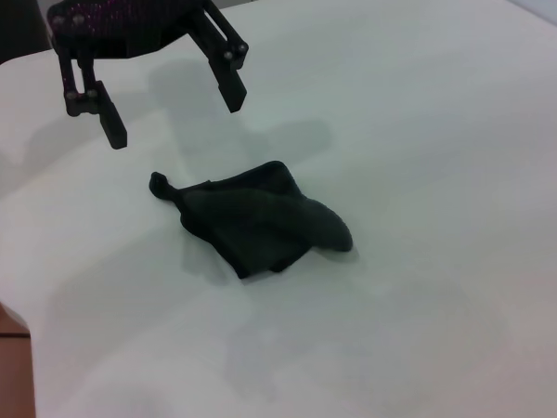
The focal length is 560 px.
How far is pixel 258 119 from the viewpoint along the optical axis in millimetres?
531

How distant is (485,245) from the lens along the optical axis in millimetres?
388

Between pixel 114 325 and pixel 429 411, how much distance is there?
19.8cm

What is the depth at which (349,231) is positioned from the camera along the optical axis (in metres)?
0.39

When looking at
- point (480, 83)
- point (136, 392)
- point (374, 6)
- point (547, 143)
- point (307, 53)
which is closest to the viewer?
point (136, 392)

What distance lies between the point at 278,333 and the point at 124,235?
15.0 centimetres

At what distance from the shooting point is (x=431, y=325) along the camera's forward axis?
34.2 centimetres

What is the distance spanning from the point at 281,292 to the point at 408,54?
0.35 meters

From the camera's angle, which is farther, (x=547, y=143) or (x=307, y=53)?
(x=307, y=53)

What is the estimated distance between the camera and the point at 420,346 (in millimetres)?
331

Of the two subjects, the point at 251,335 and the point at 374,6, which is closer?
the point at 251,335

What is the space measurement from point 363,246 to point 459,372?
0.11 meters

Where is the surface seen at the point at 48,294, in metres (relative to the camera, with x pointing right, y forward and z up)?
(-0.156, 0.387, -0.058)

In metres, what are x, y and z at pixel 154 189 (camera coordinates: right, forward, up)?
(-0.100, 0.458, 0.016)

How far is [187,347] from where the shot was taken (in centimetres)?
34.4

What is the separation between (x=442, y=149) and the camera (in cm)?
47.5

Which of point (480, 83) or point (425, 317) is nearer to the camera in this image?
point (425, 317)

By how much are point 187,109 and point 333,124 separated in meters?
0.14

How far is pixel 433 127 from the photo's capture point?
1.640 feet

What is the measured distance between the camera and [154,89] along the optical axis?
0.59 meters

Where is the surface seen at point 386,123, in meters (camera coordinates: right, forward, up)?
(0.098, 0.510, 0.078)

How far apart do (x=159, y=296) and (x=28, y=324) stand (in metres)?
0.08

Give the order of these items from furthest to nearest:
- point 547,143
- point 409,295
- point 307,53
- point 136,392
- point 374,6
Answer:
point 374,6, point 307,53, point 547,143, point 409,295, point 136,392
